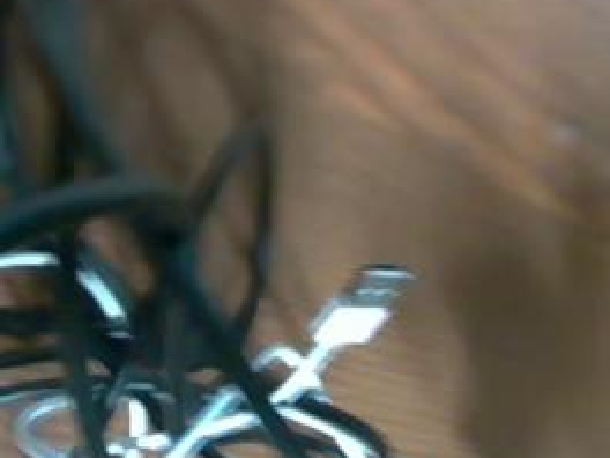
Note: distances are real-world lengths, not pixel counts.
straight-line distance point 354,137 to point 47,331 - 13 centimetres
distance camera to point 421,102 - 30 centimetres
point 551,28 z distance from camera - 36 centimetres
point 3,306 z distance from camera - 20 centimetres
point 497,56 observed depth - 33 centimetres
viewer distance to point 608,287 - 40 centimetres
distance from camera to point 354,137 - 28 centimetres
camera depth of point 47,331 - 21 centimetres
